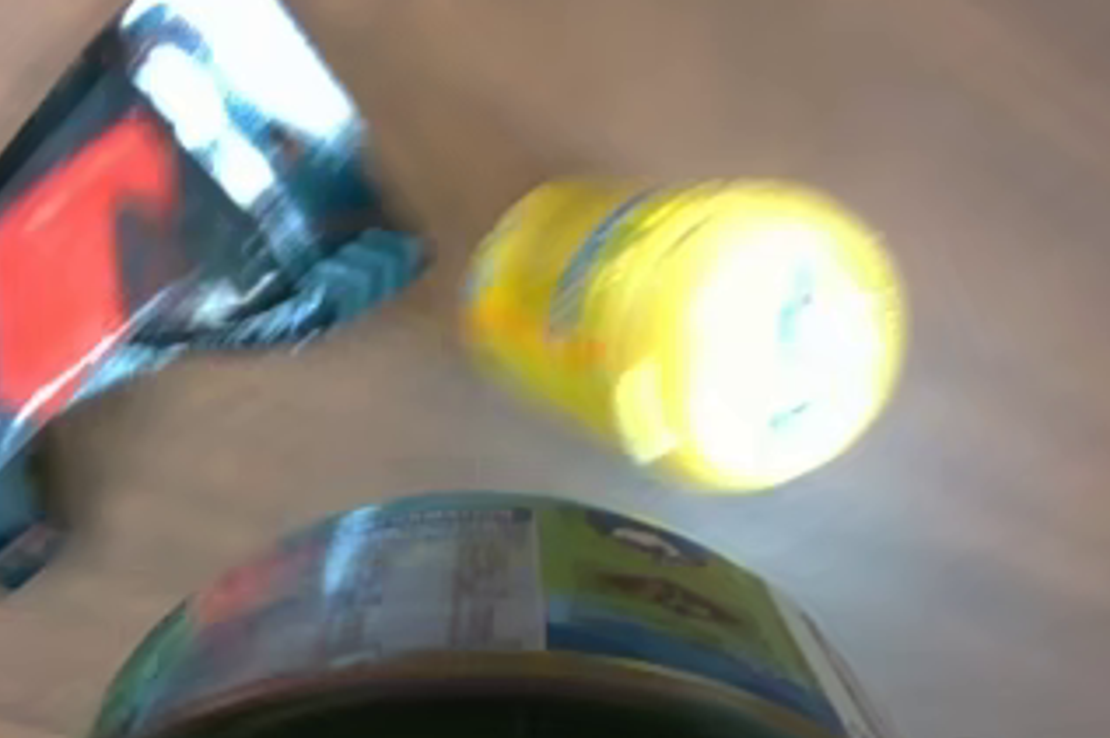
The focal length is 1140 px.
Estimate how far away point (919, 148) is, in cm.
32.3
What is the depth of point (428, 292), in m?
0.276
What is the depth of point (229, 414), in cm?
26.4
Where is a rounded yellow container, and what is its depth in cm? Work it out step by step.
Pixel: (684, 309)
Edges: (684, 187), (684, 480)
Span in the image = 480 - 187 = 293 px
Physical span ≈ 5.4 cm
Depth = focal length * physical span / span in the image = 1140 * 5.4 / 293 = 21.0 cm
